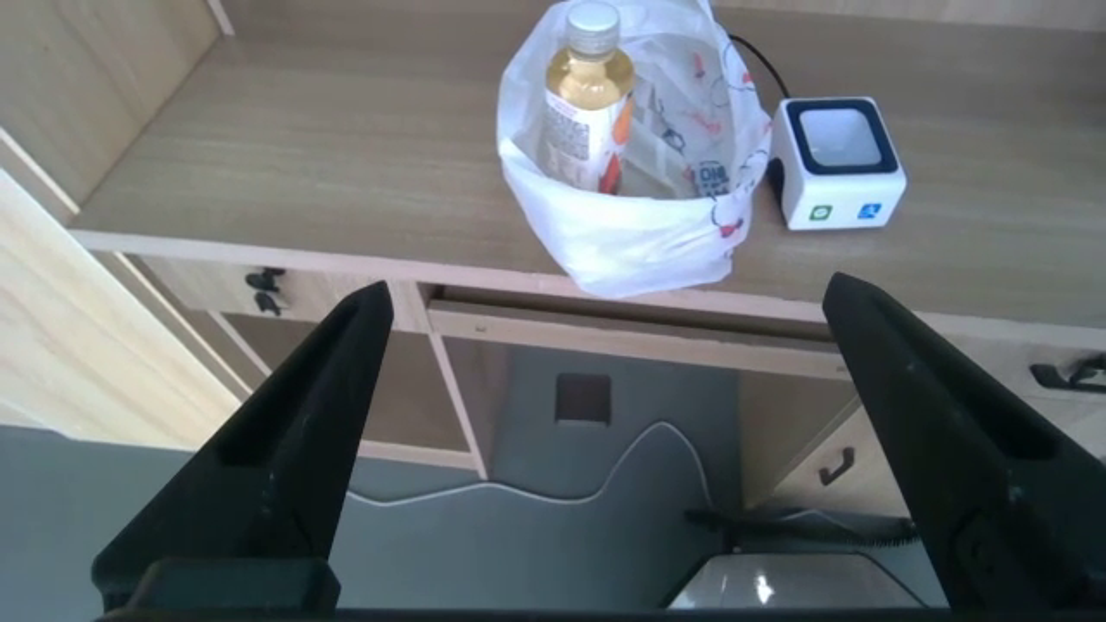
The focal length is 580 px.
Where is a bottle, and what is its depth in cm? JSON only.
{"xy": [590, 75], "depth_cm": 40.0}
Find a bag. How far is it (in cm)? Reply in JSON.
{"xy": [647, 241], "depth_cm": 39.7}
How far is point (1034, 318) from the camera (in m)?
0.46
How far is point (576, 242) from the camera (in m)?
0.40
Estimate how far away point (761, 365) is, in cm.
57.1
